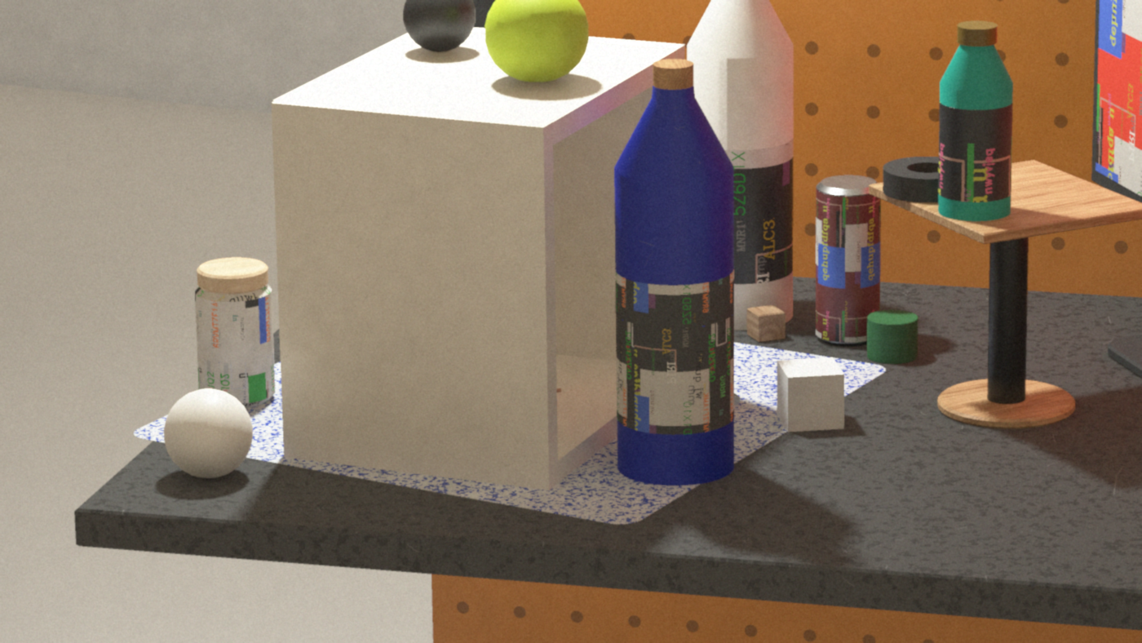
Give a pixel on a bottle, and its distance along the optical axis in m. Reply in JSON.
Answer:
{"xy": [976, 129], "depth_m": 3.106}

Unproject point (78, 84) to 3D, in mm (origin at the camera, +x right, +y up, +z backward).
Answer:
(-820, 395, -6906)

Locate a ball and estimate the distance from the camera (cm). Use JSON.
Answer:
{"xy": [208, 433], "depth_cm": 307.2}

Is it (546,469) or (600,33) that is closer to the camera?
(546,469)

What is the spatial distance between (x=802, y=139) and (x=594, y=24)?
0.718ft

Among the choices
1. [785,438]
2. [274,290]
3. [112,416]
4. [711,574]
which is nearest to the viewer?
[711,574]

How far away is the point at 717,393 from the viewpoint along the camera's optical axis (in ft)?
10.072

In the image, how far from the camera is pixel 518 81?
313.2cm

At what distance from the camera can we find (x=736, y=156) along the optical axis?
3.413 metres

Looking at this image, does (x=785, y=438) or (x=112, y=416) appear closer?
(x=785, y=438)

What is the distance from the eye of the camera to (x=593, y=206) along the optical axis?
10.792 ft

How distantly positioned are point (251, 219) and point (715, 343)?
3.129 meters

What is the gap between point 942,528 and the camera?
9.783 feet

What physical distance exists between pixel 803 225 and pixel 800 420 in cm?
64.6

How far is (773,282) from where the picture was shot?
345.3 centimetres

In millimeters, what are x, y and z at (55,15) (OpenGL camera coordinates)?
(-856, 509, -6889)

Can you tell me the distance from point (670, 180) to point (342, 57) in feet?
12.132

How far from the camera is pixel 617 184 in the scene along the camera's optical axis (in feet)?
9.979

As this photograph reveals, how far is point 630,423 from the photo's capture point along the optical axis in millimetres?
3080
